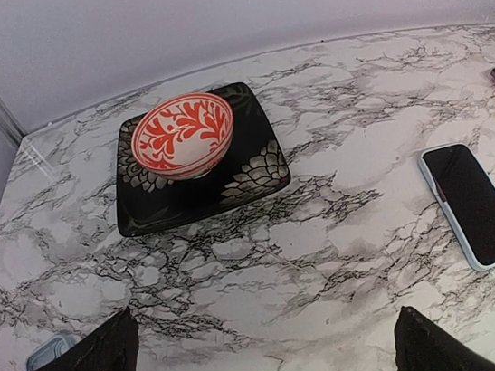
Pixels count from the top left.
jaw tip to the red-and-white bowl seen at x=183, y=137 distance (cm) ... 30
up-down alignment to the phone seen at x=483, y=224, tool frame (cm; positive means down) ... 7
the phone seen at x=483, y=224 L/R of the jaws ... right
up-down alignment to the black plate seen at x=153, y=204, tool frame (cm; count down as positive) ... 8
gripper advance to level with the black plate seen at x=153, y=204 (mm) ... 218
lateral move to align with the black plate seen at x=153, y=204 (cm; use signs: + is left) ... 12
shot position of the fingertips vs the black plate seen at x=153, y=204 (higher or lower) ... lower
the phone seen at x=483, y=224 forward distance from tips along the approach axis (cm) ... 15
